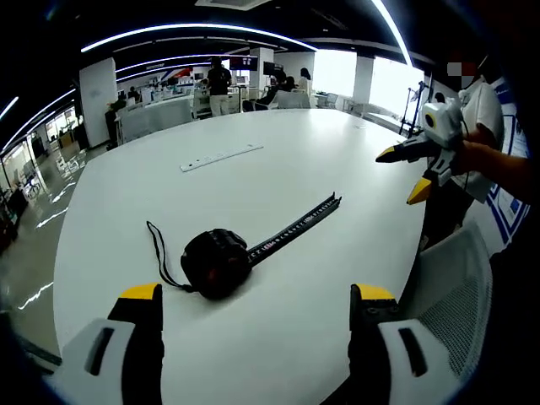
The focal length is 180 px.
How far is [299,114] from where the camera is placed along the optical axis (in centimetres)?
120.9

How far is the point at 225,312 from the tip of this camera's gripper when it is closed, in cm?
13.1

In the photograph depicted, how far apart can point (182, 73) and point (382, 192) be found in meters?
6.949

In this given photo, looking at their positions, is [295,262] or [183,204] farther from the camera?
[183,204]

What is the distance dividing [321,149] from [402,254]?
1.607ft

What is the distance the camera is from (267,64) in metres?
3.189

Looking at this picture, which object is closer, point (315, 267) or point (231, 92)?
point (315, 267)

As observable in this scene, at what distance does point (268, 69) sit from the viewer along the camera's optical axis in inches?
127.99

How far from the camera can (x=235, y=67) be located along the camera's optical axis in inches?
108.82

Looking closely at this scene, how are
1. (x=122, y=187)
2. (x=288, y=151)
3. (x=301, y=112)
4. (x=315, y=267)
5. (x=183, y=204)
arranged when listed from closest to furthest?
1. (x=315, y=267)
2. (x=183, y=204)
3. (x=122, y=187)
4. (x=288, y=151)
5. (x=301, y=112)

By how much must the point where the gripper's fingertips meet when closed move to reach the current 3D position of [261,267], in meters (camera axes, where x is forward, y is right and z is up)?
(0.144, -0.007, -0.037)

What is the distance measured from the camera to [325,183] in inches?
17.77

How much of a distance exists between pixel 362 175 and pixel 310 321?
0.481 m

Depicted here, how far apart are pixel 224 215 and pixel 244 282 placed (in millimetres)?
145

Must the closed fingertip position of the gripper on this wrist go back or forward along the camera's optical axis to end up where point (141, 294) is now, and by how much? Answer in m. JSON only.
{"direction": "back", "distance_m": 0.039}

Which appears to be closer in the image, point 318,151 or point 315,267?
point 315,267

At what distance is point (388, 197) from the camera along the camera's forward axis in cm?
42.0

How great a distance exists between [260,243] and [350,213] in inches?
8.39

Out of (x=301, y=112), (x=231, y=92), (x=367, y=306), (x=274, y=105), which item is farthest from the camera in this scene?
(x=231, y=92)

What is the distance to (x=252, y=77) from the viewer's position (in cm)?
348.2

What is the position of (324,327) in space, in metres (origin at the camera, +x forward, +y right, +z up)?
(0.185, 0.080, -0.163)

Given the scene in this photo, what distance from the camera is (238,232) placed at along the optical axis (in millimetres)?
310

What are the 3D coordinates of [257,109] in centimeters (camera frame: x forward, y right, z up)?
(285.7, -11.1, 170.1)

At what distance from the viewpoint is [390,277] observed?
0.776 feet

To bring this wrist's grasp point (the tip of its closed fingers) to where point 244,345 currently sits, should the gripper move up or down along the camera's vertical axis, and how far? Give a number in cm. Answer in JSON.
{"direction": "down", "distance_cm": 11.4}

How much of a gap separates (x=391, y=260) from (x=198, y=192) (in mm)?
437

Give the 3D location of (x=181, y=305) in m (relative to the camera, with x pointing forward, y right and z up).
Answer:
(0.200, -0.114, -0.139)
